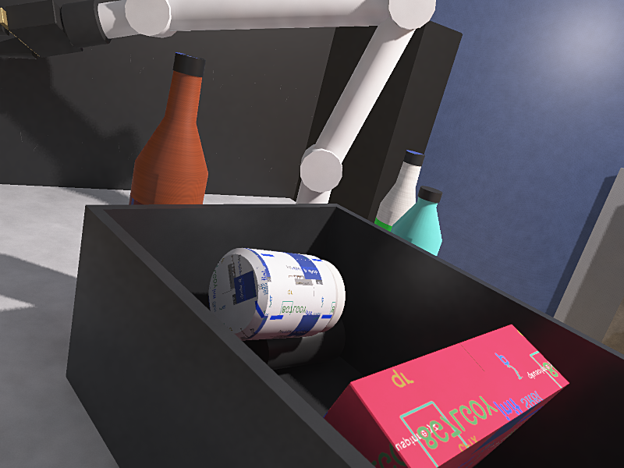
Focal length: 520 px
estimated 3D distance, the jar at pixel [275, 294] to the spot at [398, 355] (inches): 7.5
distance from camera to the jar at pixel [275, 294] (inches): 17.5
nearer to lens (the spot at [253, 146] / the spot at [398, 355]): spot at [398, 355]
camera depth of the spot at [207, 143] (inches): 42.5
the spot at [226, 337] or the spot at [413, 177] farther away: spot at [413, 177]
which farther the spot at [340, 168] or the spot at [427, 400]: spot at [340, 168]
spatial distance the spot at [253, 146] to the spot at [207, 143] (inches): 4.4
